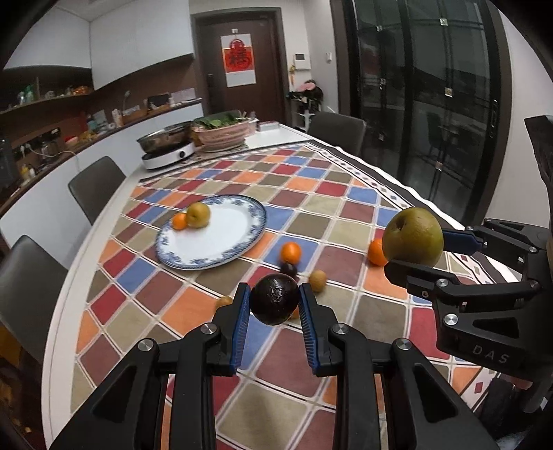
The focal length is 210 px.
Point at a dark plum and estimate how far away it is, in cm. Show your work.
Pixel: (275, 299)
Endpoints: (255, 284), (293, 312)
Apparent size = √((293 - 255)² + (312 - 284)²) = 47 px
Actual size ≈ 2.5 cm
Distance = focal length × actual size / apparent size = 210 × 2.5 / 47 = 11.2 cm
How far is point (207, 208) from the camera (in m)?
0.385
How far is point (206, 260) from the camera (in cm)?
31.4
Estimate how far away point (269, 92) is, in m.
2.095
